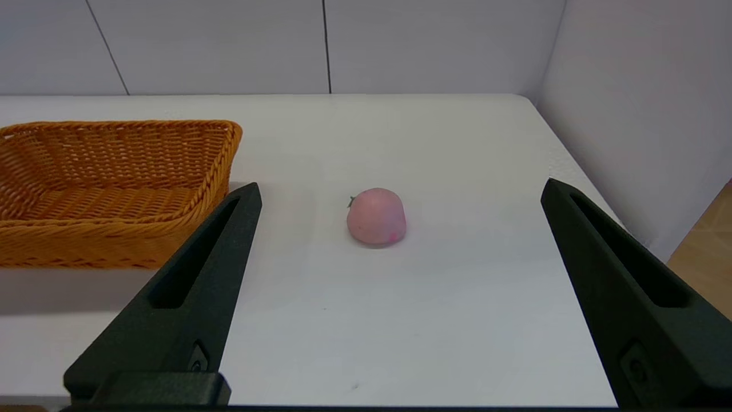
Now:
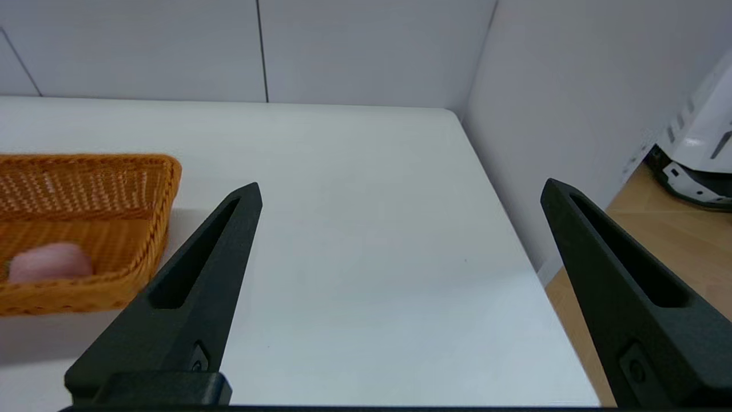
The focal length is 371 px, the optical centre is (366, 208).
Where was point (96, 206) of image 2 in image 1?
[162, 173]
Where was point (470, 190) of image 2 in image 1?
[553, 167]
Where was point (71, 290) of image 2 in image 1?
[127, 229]
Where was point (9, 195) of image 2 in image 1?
[88, 162]
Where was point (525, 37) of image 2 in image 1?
out of view
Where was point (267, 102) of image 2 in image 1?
[330, 93]
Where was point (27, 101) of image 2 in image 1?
[116, 99]
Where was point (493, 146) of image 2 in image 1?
[577, 125]
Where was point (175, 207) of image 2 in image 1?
[235, 179]
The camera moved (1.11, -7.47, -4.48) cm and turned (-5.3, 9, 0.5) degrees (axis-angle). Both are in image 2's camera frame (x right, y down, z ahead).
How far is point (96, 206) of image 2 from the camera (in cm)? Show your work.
Same point in image 1: (162, 173)
Lens distortion: small
Without the rotation = (162, 173) rotated by (5.3, -9, -0.5) degrees = (74, 134)
Shift in y = 134 - 206 = -72 px
Pixels from centre = 134 - 208 = -74 px
Depth = (focal length * move down - pixels from centre * move ahead) / shift = (371 * (-7.47) - (-74) * (-4.48)) / (-72) = (-2771.37 - 331.52) / (-72) = -3102.89 / (-72) = 43.1 cm
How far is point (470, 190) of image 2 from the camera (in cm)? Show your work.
Same point in image 1: (553, 167)
Lens distortion: small
Without the rotation = (553, 167) rotated by (5.3, -9, -0.5) degrees = (486, 134)
Shift in y = 134 - 190 = -56 px
Pixels from centre = 134 - 208 = -74 px
Depth = (focal length * move down - pixels from centre * move ahead) / shift = (371 * (-7.47) - (-74) * (-4.48)) / (-56) = (-2771.37 - 331.52) / (-56) = -3102.89 / (-56) = 55.4 cm
